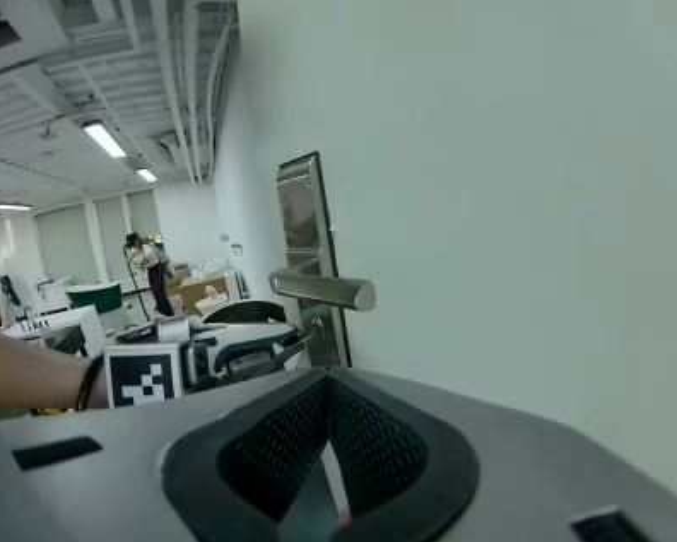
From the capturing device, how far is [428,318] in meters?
0.21

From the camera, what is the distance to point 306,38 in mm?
203

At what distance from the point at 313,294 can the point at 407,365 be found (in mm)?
117

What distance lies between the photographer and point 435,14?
122 millimetres

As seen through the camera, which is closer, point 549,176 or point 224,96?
point 549,176

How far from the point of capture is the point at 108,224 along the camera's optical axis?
401.4 cm

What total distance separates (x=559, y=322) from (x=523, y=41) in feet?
0.57

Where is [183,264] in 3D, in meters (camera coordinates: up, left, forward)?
(0.078, 3.045, 4.603)

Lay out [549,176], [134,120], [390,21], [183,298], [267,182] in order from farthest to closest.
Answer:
[183,298] > [134,120] > [267,182] > [390,21] > [549,176]

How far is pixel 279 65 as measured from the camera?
9.56 inches

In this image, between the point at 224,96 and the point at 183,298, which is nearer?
the point at 224,96

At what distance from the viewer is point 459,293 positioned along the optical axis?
0.607ft

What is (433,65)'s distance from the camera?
140 millimetres

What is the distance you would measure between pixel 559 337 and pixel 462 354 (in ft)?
0.25

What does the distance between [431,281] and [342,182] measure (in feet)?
0.40

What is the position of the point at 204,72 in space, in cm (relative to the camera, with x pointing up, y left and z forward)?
(167.5, 115.2, 165.2)

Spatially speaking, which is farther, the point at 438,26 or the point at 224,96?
the point at 224,96

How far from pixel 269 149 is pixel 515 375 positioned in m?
0.35

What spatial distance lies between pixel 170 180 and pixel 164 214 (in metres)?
0.66

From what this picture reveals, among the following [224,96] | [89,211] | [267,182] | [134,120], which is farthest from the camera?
[89,211]

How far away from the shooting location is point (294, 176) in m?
0.27

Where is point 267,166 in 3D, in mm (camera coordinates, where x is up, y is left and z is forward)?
(137, 94, 315)

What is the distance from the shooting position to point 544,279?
0.14 m
